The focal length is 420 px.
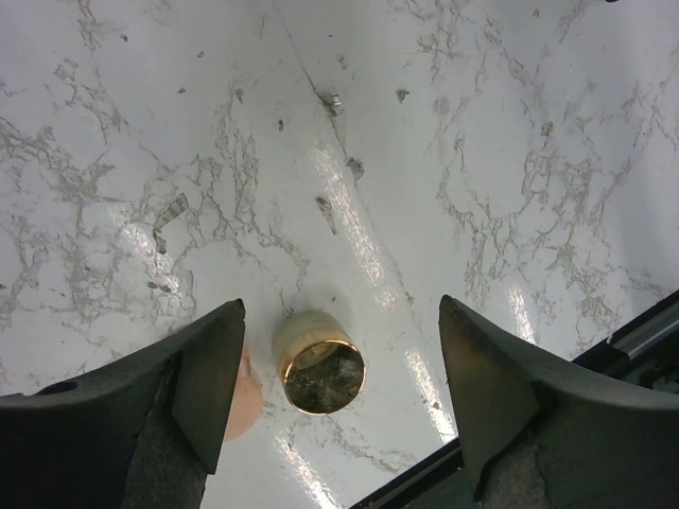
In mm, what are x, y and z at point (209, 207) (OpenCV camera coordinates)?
(-86, -31, 262)

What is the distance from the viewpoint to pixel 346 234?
29.6 centimetres

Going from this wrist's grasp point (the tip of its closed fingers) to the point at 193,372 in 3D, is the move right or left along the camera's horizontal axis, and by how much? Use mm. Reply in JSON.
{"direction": "left", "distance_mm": 35}

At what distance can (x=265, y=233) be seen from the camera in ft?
0.91

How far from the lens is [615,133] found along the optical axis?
0.35 m

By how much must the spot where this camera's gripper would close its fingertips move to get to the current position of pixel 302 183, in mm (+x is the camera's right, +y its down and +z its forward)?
(-27, -67, 127)

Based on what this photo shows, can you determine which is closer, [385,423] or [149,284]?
[149,284]

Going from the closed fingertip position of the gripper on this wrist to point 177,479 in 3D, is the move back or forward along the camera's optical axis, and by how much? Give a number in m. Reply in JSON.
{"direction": "back", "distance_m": 0.060}

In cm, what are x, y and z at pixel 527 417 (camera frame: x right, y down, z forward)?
(3.4, 3.0, 7.7)

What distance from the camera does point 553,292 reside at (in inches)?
14.75

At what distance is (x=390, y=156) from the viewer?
0.952 feet

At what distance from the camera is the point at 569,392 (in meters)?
0.07

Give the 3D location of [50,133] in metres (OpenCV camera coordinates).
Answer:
(-0.161, -0.067, 0.225)

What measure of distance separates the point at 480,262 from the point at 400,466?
0.20 meters

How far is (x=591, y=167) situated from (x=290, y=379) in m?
0.30

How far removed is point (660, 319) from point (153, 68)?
51.3 centimetres

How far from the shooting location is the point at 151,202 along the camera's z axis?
250 mm

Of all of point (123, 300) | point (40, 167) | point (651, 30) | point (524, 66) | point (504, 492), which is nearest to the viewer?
point (504, 492)

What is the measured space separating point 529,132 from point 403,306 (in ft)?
0.55

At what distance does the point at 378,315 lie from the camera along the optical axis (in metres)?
0.32

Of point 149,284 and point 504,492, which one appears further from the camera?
point 149,284

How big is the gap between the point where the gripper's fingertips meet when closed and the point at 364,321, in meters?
0.17

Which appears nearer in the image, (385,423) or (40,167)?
(40,167)

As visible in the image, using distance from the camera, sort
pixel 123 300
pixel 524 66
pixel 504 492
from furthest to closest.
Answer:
1. pixel 524 66
2. pixel 123 300
3. pixel 504 492

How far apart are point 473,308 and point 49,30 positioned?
336 mm

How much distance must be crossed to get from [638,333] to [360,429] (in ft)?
1.02

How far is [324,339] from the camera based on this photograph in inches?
10.38
